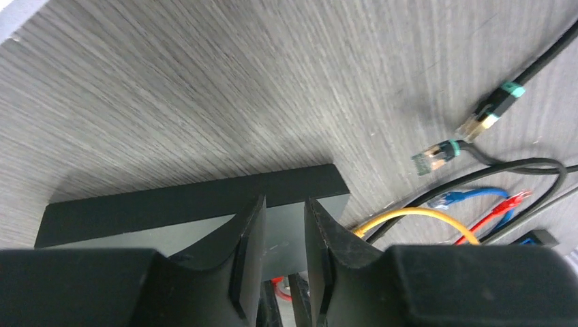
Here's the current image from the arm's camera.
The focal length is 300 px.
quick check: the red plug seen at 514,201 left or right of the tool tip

Right

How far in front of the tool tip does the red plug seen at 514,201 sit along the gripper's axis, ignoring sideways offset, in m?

0.091 m

